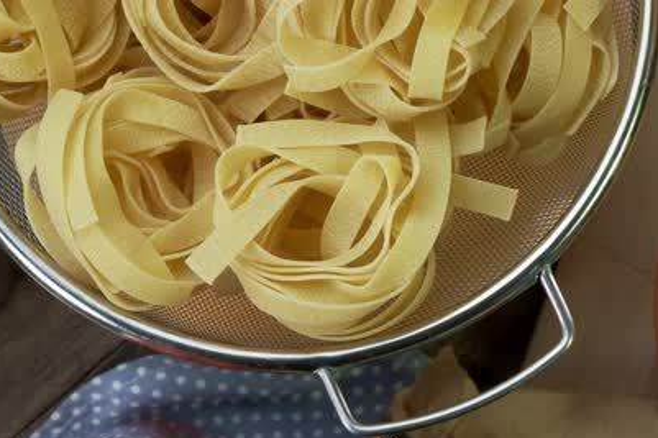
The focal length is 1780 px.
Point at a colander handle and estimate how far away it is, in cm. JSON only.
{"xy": [466, 404], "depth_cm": 47.4}
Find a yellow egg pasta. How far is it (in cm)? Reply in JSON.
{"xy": [332, 220], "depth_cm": 45.7}
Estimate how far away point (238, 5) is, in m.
0.48
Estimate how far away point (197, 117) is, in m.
0.48
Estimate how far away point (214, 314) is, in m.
0.51
